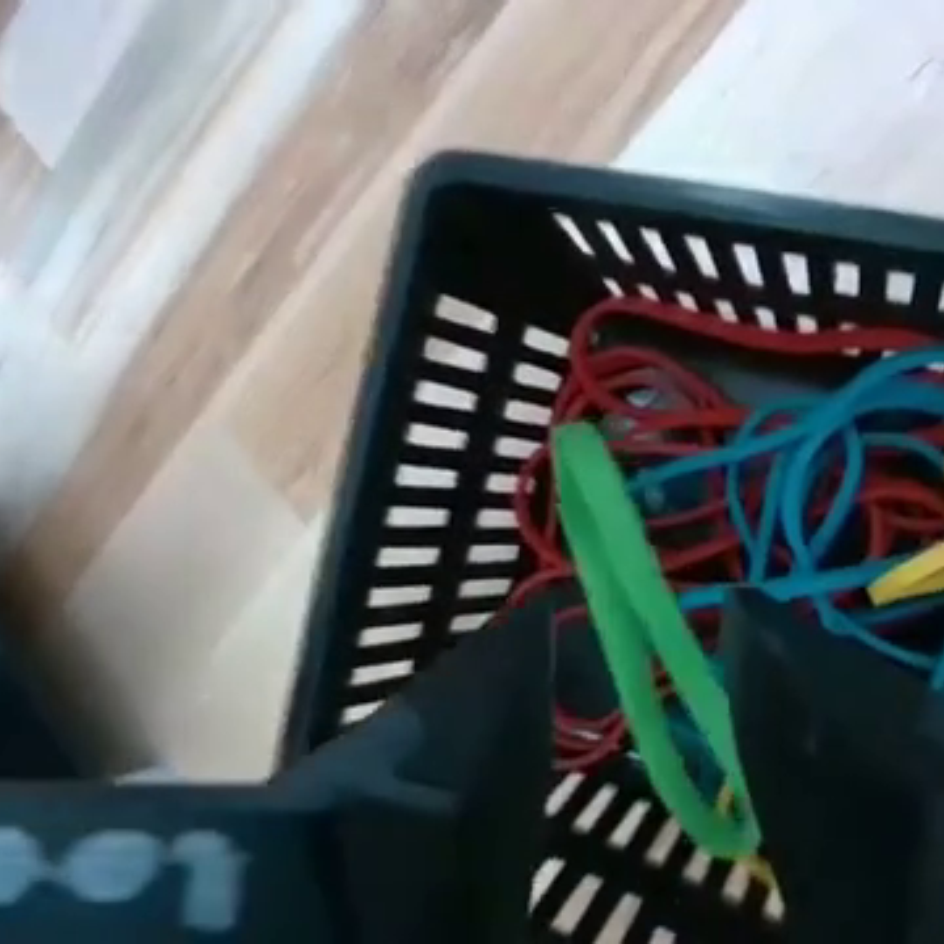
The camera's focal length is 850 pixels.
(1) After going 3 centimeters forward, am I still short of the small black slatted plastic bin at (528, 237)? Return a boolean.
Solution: true
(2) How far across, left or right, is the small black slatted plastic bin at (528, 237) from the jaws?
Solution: left by 16 millimeters
